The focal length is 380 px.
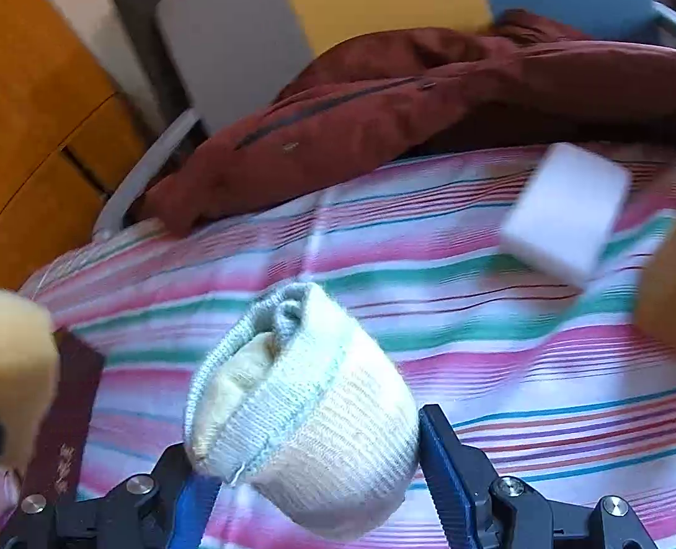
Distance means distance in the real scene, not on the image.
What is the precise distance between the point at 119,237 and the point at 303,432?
528mm

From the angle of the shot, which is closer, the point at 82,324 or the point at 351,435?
the point at 351,435

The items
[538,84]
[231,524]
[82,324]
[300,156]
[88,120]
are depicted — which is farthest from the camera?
[88,120]

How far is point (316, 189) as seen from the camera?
31.5cm

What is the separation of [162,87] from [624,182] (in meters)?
1.126

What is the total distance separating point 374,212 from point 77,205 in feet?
3.795

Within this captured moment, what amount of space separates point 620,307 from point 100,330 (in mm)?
449

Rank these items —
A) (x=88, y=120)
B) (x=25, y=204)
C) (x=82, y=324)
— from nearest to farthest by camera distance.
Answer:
(x=82, y=324)
(x=25, y=204)
(x=88, y=120)

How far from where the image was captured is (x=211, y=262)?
32.5 centimetres

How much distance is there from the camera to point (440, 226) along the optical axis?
0.809 feet

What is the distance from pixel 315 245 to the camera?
27.9 cm

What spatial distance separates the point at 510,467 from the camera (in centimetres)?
13.9

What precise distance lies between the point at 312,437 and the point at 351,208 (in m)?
0.228

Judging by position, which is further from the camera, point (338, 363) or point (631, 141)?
point (631, 141)

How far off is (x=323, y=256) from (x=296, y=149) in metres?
0.092

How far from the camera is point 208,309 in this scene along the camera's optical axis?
0.942 ft

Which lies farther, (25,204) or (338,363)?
(25,204)

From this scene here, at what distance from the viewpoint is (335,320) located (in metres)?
0.092

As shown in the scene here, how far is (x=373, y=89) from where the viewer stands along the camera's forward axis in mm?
289

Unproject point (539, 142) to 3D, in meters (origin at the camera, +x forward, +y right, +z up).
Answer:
(0.258, 0.158, 0.107)

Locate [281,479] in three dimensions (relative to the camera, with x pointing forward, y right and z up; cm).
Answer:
(8.0, -1.3, -4.8)

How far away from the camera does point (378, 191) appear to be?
0.291 m

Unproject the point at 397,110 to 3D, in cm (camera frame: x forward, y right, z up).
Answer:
(27.5, 4.7, 12.8)
